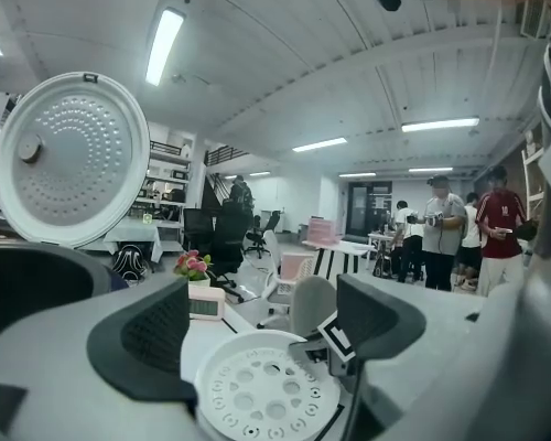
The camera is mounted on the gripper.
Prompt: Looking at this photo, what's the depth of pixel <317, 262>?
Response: The depth is 7 feet.

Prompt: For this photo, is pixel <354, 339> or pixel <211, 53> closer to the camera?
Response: That would be pixel <354, 339>.

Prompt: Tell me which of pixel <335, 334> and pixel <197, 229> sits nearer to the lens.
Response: Pixel <335, 334> is closest.

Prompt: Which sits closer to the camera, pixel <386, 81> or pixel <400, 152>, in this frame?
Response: Pixel <386, 81> is in front.

